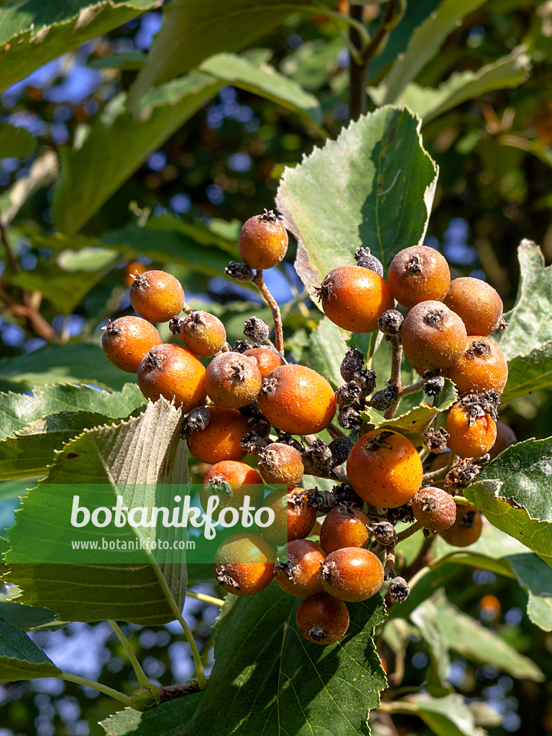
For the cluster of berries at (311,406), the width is 0.07 m.
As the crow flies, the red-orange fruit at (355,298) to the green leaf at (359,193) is 0.06 m.
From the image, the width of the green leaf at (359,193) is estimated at 0.04 m.
